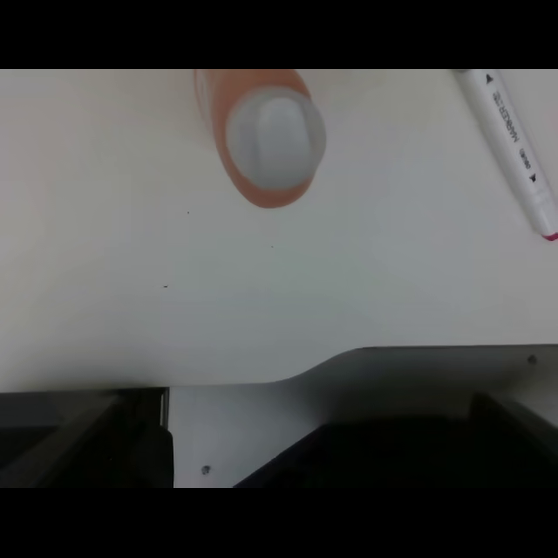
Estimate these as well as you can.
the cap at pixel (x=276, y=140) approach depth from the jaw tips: 4.7 centimeters.
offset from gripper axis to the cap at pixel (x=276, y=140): 0.5 centimeters left, 5.5 centimeters up.
